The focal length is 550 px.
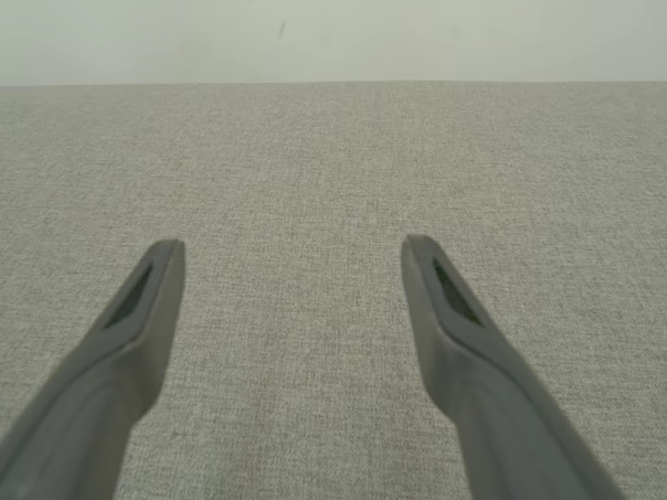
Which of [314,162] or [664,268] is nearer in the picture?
[664,268]

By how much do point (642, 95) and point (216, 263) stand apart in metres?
0.338

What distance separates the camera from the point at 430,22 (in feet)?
1.826

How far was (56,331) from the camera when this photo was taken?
21.2 centimetres

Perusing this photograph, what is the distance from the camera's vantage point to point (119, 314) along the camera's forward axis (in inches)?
3.52

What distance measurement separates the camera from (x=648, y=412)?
18.5 centimetres

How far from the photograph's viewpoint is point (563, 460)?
0.065 metres

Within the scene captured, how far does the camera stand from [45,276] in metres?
0.236

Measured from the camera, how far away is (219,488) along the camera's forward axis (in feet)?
0.555

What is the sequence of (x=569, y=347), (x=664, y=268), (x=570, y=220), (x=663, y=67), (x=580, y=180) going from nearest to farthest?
(x=569, y=347)
(x=664, y=268)
(x=570, y=220)
(x=580, y=180)
(x=663, y=67)

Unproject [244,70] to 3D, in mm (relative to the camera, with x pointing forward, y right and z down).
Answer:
(605, -101, -204)

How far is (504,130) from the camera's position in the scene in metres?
0.338

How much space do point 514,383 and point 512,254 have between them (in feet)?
0.571

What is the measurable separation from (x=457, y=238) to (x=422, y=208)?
0.027m

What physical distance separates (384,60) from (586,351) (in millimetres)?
453

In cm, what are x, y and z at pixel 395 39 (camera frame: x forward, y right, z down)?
(56.9, 6.5, -22.3)

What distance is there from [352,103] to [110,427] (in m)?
0.340

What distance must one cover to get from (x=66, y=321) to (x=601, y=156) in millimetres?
287

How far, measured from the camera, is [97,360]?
79 millimetres

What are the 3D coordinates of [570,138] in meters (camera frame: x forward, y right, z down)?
(0.328, 0.142, -0.067)

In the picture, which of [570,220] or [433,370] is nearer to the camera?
[433,370]

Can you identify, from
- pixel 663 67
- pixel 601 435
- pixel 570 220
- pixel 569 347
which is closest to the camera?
pixel 601 435

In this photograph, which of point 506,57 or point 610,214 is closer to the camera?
point 610,214
